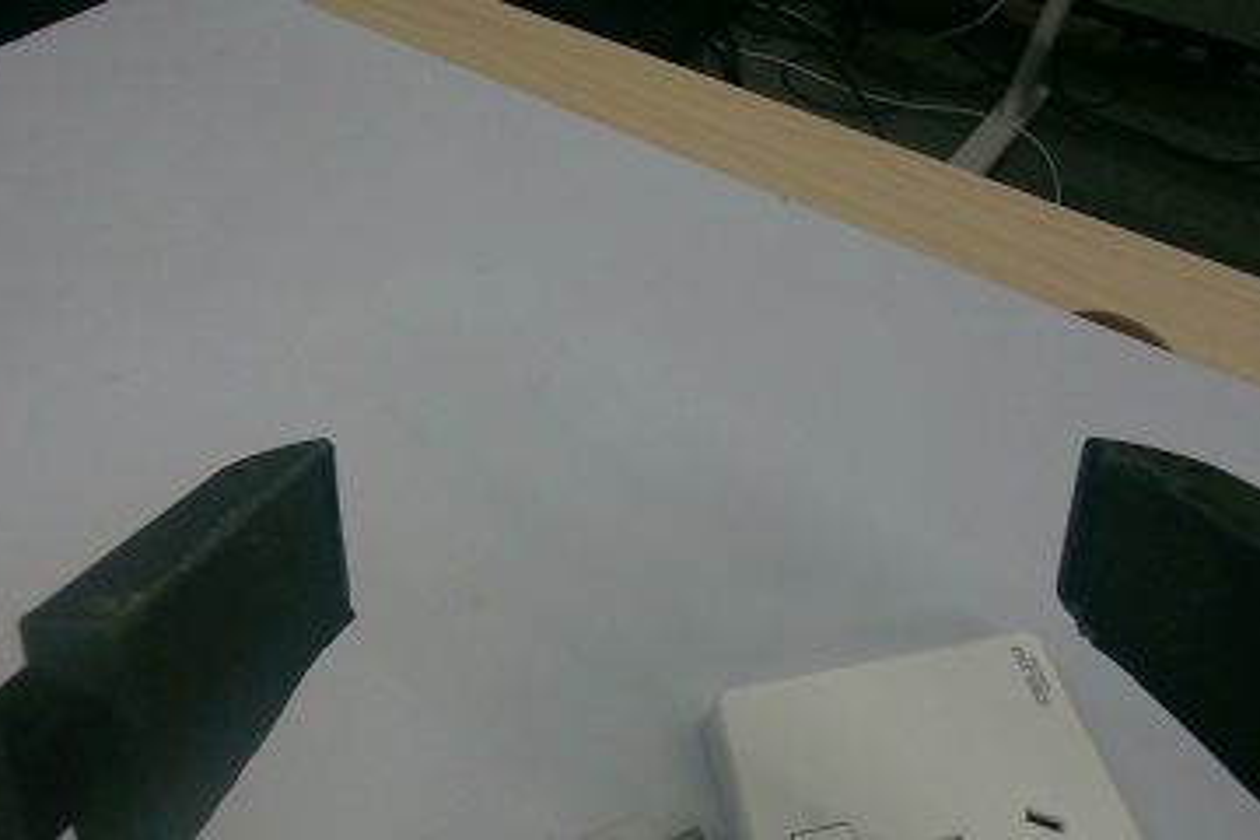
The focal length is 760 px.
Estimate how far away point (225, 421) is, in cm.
26.0
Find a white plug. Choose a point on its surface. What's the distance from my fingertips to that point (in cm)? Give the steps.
Where the fingertips would meet: at (688, 477), depth ≈ 11.2 cm
White plug: at (915, 747), depth ≈ 17.6 cm
Ahead = object depth - fingertip depth = 17.6 - 11.2 = 6.4 cm
Right of the fingertips ≈ 5.8 cm
Down from the fingertips ≈ 6.8 cm
Straight-line distance = √(ahead² + right² + down²) = √(6.4² + 5.8² + 6.8²) = 11.0 cm
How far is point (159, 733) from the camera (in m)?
0.060
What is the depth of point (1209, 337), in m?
0.316
